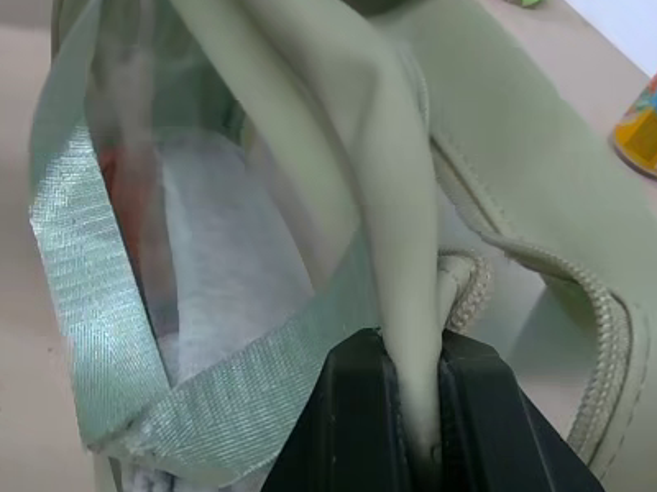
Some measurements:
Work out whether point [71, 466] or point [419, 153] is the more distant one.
Point [71, 466].

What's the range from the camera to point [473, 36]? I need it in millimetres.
About 134 mm.

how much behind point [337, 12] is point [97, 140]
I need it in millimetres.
About 74 mm.

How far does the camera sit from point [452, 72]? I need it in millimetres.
About 129 mm.

